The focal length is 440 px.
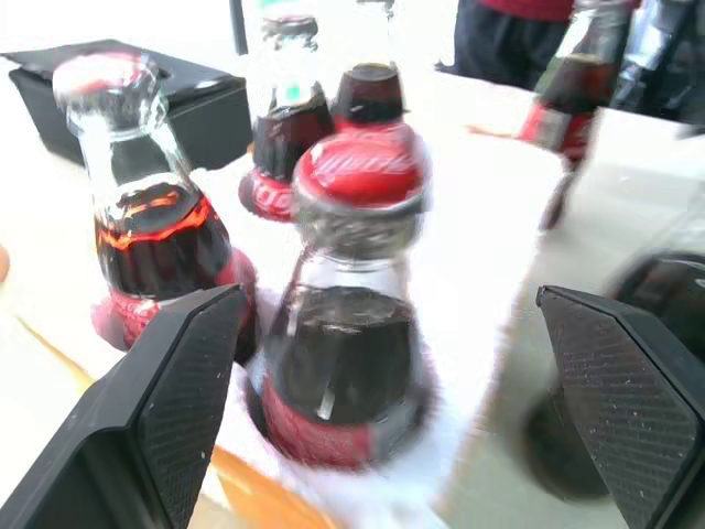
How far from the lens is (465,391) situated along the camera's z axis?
0.148 meters

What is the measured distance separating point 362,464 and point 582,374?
7.4 cm

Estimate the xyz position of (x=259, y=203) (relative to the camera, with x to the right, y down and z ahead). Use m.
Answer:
(-0.049, -0.033, 0.228)

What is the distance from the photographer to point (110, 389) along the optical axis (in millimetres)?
61

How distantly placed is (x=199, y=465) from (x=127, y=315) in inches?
4.14

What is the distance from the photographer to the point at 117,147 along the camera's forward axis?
0.133 metres

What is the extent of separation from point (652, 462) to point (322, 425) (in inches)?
3.28

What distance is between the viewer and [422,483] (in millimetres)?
126

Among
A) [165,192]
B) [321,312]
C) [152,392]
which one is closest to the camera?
[152,392]

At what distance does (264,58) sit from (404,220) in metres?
0.130

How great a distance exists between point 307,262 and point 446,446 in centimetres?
7.2

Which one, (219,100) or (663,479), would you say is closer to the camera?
(663,479)

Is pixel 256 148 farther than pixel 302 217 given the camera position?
Yes

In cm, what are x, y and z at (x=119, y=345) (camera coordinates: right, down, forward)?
(-8.8, 3.0, 16.4)

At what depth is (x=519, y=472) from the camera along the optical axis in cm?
22.4

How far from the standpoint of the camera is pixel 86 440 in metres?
0.054

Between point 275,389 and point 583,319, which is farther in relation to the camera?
point 275,389

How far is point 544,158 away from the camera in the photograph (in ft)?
0.906

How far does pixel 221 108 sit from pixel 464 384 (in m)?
0.367

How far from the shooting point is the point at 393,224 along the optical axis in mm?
100

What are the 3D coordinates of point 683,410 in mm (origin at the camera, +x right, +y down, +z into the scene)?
(45, 20, 59)

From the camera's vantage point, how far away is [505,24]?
0.845 metres

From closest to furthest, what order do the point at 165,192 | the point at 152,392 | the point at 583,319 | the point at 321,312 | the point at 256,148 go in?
1. the point at 152,392
2. the point at 583,319
3. the point at 321,312
4. the point at 165,192
5. the point at 256,148
